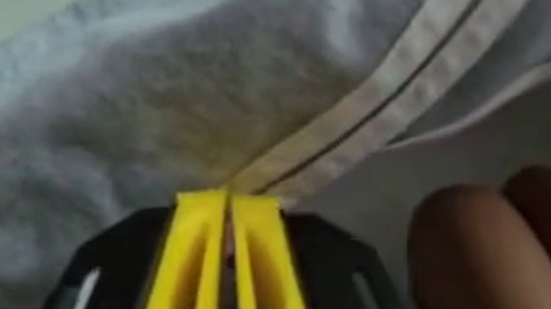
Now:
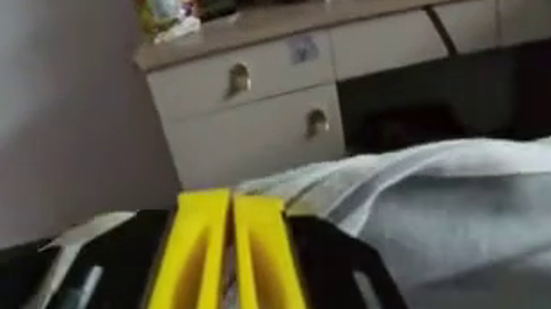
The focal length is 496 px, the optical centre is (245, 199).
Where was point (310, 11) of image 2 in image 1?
out of view
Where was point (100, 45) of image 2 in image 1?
out of view
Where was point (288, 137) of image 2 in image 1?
out of view
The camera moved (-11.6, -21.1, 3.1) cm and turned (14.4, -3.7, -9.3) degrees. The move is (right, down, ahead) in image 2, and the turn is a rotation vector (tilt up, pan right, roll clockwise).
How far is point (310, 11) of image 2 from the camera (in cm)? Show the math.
Same point in image 1: out of view, so can't triangulate
Estimated depth ≈ 102.9 cm
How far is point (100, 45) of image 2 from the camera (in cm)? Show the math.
Same point in image 1: out of view, so can't triangulate
Estimated depth ≈ 140.9 cm
